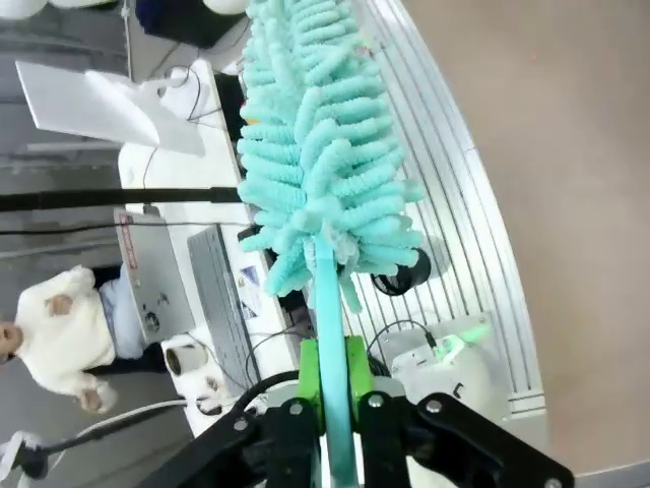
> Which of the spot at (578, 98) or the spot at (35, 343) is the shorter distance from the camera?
the spot at (578, 98)
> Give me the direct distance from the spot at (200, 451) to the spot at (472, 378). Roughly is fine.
about 68 cm
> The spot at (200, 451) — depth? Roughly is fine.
about 9 cm
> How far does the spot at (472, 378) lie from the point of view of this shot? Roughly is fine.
about 65 cm
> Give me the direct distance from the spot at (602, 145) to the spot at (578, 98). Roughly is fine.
about 7 cm
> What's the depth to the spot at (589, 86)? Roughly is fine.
about 36 cm
